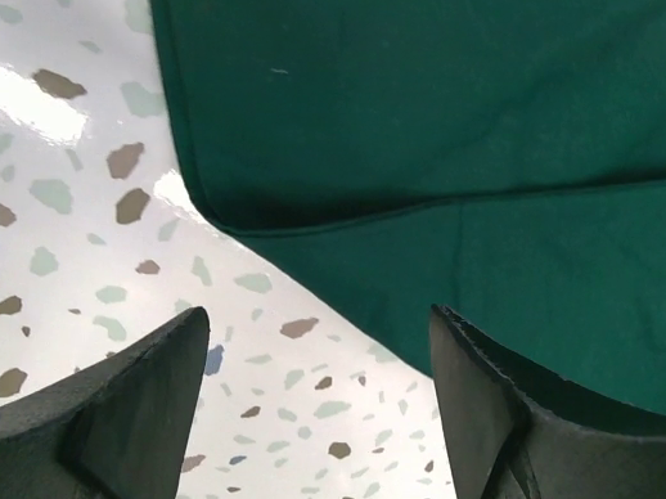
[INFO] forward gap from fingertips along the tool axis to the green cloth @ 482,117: 138mm
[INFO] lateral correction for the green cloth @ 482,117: Right
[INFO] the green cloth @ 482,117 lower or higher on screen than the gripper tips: Higher
